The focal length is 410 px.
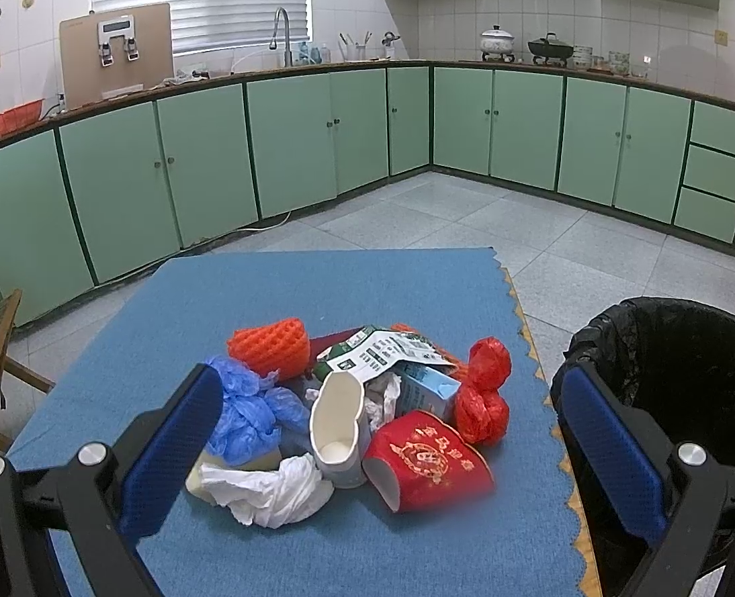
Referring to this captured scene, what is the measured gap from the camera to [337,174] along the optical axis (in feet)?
7.26

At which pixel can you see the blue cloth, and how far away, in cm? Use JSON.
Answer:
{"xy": [324, 586], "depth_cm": 23.3}

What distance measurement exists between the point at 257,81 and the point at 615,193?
1937 millimetres

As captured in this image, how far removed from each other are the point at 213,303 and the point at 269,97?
5.068 feet

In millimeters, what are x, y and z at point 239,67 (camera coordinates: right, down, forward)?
(-664, -1134, 1764)

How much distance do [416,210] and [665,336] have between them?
71.44 inches

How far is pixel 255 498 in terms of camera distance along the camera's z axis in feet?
0.85

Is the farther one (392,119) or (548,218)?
(392,119)

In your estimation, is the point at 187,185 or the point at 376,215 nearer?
the point at 187,185

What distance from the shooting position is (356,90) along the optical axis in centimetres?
206.6

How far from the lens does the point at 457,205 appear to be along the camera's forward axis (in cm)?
220.2

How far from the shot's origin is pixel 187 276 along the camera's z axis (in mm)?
611

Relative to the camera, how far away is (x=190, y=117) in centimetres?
152.1

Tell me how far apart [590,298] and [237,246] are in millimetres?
1556

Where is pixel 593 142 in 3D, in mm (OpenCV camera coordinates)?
(1219, -825, 1871)

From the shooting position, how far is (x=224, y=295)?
55.9 cm

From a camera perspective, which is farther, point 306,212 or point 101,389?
point 306,212

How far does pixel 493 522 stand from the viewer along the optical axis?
265mm
